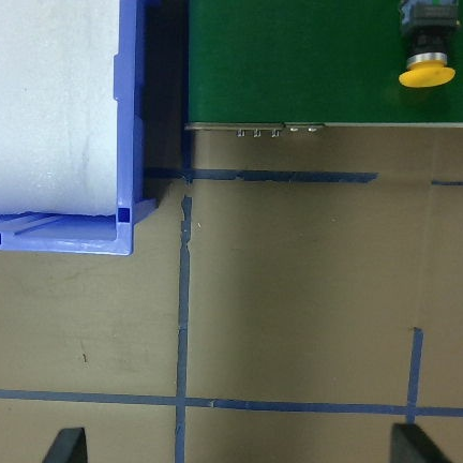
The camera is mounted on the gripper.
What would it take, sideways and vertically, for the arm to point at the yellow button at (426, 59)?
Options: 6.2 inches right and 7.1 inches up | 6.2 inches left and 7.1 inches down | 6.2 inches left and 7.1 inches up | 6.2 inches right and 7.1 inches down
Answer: 6.2 inches right and 7.1 inches up
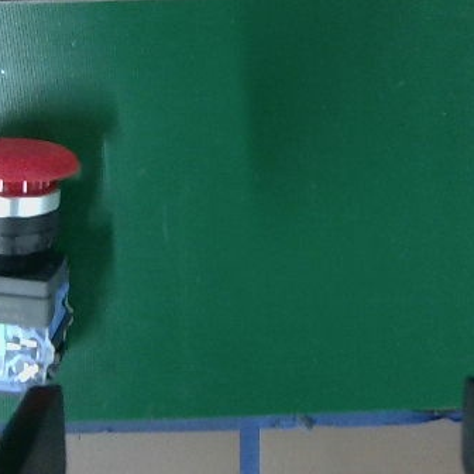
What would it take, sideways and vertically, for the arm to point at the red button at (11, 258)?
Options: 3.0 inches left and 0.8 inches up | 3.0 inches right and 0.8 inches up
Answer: 3.0 inches left and 0.8 inches up
